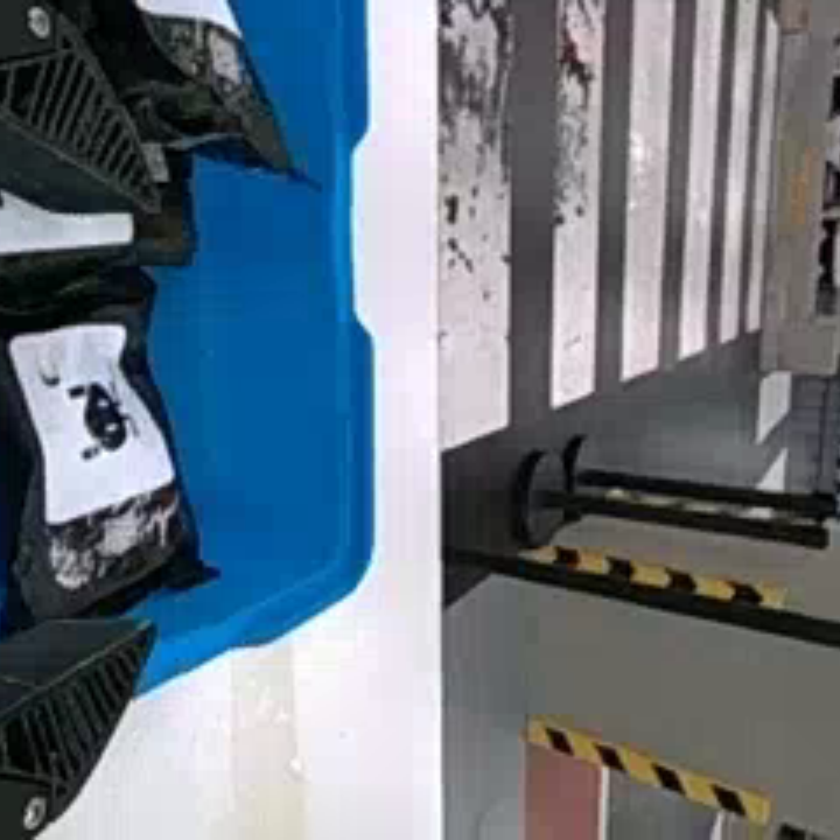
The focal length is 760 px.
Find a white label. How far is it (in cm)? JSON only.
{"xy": [103, 453], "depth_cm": 26.6}
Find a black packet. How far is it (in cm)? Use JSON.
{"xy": [47, 341], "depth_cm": 25.2}
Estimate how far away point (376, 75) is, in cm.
43.8
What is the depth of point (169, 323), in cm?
33.9
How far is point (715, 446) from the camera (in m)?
5.00
